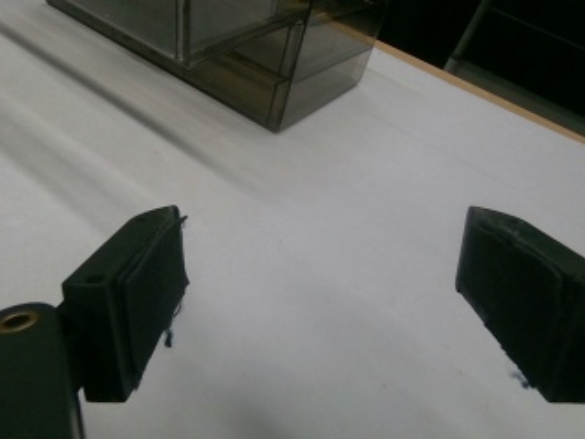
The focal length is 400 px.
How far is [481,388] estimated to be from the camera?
0.527ft

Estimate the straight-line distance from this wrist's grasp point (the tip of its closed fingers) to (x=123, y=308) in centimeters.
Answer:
5.9

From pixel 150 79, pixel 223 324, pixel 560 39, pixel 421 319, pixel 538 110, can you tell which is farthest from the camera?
pixel 538 110

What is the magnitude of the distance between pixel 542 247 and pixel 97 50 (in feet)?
0.997

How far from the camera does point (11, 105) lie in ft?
0.706

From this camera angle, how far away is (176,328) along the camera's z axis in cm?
14.8

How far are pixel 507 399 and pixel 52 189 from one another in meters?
0.216

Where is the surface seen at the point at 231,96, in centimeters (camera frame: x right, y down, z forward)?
(-4.0, -8.2, 26.2)

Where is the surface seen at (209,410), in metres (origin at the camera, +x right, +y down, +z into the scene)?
(-0.027, 0.063, 0.130)

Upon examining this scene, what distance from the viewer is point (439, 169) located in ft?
0.909

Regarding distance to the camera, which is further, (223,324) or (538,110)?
(538,110)

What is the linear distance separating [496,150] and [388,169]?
120mm

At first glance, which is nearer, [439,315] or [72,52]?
[439,315]

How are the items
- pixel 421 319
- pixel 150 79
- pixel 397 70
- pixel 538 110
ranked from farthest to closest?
pixel 538 110 → pixel 397 70 → pixel 150 79 → pixel 421 319

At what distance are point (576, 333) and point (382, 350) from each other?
3.96 inches

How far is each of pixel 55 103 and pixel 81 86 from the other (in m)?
0.024

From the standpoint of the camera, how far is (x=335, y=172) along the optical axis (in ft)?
0.801

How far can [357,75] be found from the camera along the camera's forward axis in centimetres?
32.8

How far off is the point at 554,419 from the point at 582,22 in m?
1.583

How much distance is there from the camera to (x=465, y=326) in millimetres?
182

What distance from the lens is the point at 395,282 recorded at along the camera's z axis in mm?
191

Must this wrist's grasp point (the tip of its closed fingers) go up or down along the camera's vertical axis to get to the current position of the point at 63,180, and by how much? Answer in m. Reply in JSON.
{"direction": "up", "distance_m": 0.025}

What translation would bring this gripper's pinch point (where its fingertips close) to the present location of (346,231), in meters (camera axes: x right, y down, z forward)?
(0.020, 0.000, 0.096)

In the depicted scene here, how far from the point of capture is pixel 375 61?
1.301 ft

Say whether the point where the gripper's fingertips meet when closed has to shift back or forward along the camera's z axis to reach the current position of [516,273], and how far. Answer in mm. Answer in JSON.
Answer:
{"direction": "back", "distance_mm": 33}

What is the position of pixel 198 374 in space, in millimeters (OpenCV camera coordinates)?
(-33, 54, 137)

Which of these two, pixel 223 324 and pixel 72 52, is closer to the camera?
pixel 223 324
